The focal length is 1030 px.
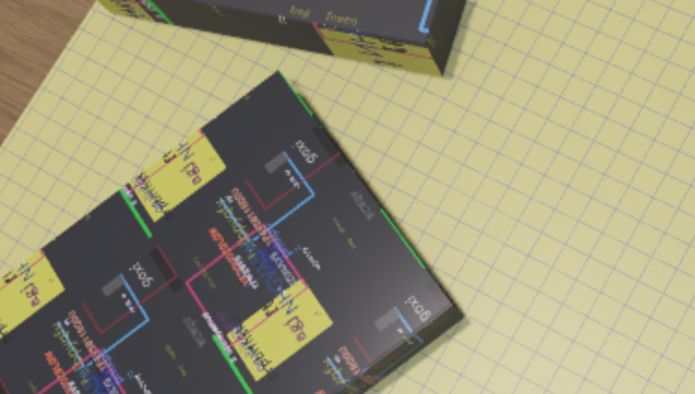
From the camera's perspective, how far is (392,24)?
0.480 meters

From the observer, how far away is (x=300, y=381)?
447mm

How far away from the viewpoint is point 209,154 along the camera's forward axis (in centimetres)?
49.8

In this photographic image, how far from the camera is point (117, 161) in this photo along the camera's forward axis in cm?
54.4

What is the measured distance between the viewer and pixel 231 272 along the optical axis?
1.556ft

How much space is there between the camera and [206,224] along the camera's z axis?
1.596 feet

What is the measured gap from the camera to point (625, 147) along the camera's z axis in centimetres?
46.2

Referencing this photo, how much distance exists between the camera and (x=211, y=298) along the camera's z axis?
473mm
